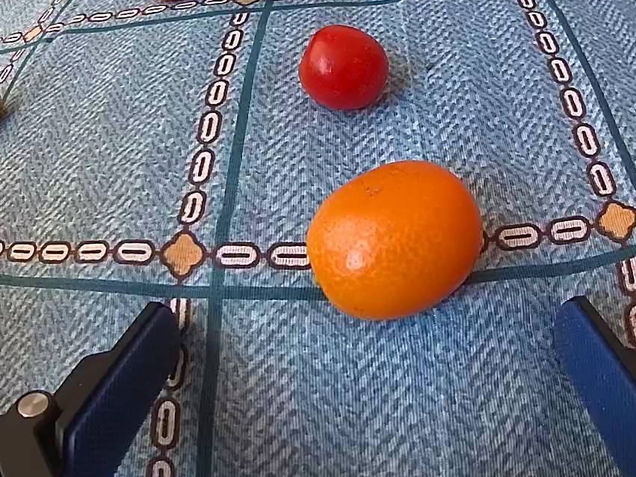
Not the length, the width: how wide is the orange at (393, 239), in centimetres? 4.0 centimetres
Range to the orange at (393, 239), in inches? 3.7 inches
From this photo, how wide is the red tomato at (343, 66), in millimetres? 27 millimetres
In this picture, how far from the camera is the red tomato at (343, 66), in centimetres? 13.9 centimetres
